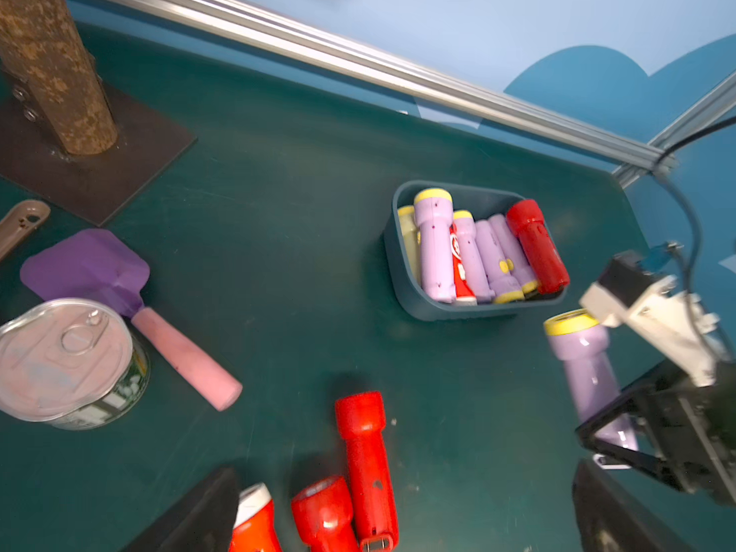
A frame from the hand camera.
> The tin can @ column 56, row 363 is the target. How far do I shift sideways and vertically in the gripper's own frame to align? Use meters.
0.229 left; 0.061 down
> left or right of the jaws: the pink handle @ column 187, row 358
left
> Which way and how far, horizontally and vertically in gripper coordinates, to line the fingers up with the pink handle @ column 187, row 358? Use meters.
0.179 left; 0.097 down
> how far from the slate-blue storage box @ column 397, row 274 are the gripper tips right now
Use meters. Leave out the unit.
0.295
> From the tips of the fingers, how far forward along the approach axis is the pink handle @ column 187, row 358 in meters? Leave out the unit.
0.154
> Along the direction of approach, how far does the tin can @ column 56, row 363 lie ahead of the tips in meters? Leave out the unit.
0.108
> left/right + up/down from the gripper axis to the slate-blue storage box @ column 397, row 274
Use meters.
0.008 left; 0.091 down
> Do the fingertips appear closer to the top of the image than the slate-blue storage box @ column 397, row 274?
no
